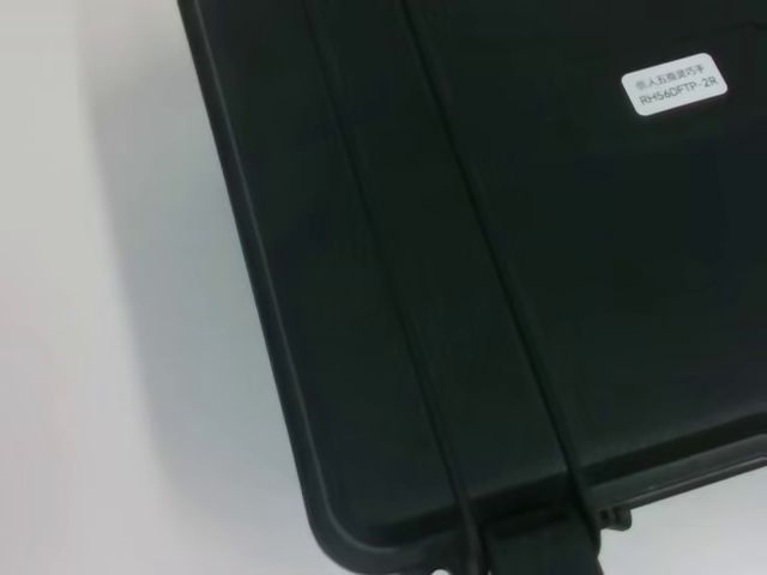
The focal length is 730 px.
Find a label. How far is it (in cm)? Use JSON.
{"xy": [674, 90], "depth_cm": 21.4}
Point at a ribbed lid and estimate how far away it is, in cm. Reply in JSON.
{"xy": [503, 301], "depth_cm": 19.6}
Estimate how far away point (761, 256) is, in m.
0.199
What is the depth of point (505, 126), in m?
0.213
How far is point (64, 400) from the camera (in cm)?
29.9
